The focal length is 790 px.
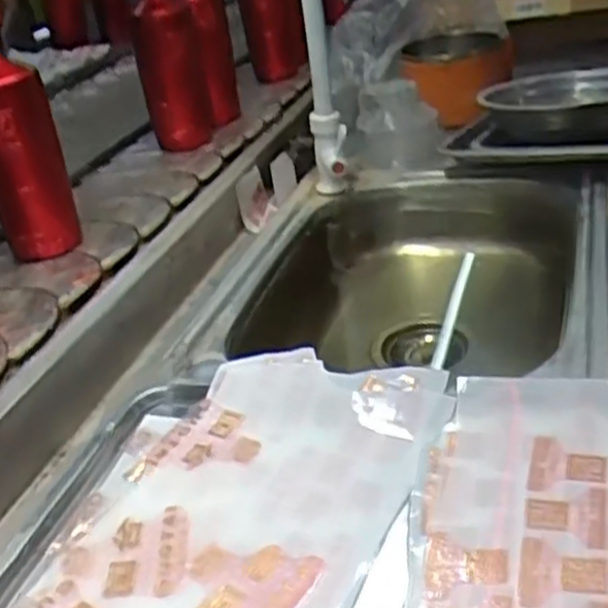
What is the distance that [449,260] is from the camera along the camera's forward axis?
33.95 inches

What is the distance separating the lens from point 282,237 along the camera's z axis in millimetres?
835

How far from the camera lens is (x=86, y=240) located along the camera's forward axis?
86.5cm

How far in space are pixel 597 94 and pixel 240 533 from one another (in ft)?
2.604

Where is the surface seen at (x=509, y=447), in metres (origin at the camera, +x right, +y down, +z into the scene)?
(0.130, 0.091, 0.496)

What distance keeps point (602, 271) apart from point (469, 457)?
10.77 inches

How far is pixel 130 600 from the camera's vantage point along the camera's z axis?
44.1 centimetres

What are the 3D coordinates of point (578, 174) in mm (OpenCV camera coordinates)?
(297, -140, 857)

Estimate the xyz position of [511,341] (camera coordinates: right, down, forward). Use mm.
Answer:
(205, 37, 777)

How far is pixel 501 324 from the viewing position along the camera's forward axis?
2.545ft

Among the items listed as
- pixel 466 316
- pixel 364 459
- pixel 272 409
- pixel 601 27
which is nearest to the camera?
pixel 364 459

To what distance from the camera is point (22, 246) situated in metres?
0.848

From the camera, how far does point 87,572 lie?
0.464 metres

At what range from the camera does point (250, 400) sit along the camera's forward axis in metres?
0.575

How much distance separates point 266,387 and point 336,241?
1.304 feet

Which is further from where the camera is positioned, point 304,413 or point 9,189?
point 9,189

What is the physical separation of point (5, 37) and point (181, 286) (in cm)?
115.5

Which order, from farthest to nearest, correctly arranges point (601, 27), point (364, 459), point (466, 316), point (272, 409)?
point (601, 27), point (466, 316), point (272, 409), point (364, 459)

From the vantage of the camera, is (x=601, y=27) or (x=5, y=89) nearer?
(x=5, y=89)

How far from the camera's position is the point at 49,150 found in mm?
803

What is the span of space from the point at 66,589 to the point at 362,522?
17.5cm

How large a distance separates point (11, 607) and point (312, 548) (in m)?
0.173
